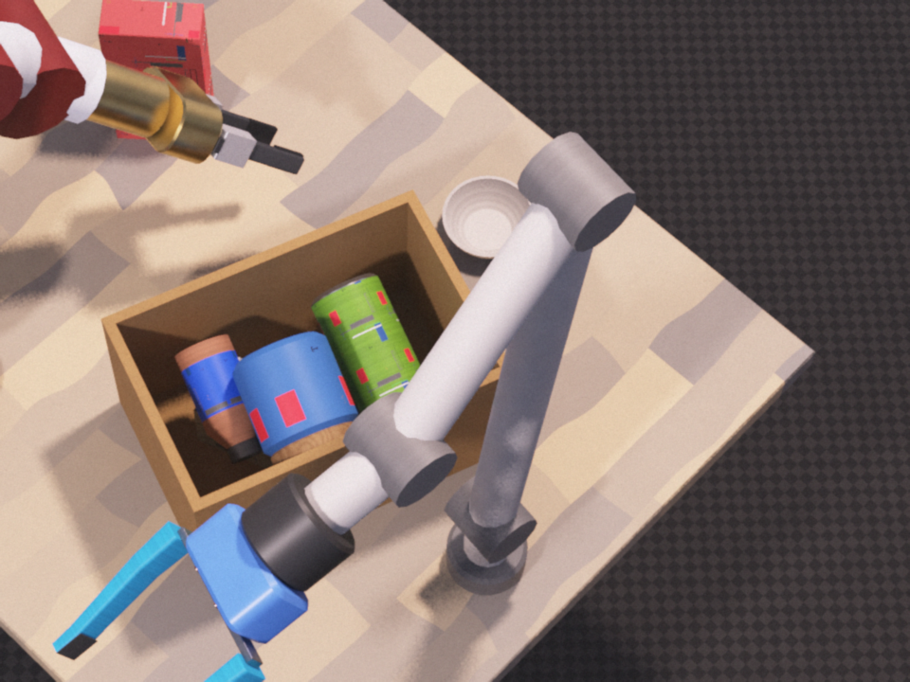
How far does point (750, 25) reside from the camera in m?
3.25

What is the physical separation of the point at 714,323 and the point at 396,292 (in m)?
0.30

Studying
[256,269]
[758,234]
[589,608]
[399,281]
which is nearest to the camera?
[256,269]

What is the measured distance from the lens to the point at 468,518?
2019mm

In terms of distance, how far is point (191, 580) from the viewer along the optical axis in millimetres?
2113

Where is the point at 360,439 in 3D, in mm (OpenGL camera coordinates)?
(-66, -68, -1638)

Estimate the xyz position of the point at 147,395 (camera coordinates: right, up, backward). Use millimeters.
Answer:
(-262, -46, -2005)

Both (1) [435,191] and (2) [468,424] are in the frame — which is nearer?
(2) [468,424]

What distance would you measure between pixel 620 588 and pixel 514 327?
1317 mm

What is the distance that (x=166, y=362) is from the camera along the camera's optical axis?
214.3cm

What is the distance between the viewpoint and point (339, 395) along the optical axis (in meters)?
2.02

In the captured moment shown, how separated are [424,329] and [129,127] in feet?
1.17

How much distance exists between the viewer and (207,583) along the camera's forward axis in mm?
1659

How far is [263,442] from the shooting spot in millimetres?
2022

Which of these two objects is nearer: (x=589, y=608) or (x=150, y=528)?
(x=150, y=528)

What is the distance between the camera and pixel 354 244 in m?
2.12

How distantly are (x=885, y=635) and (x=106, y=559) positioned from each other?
3.708 ft

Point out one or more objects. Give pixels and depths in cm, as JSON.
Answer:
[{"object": "bottle", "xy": [219, 396], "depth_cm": 205.6}, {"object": "can", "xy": [366, 338], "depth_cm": 207.5}]
